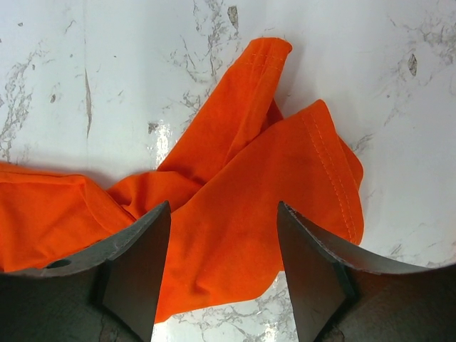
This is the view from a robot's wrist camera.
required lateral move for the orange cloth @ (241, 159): right
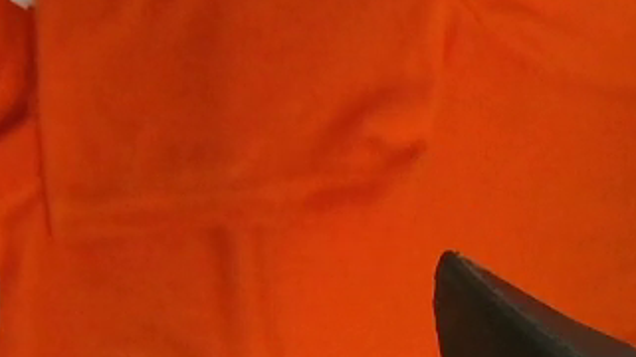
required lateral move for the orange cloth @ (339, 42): right
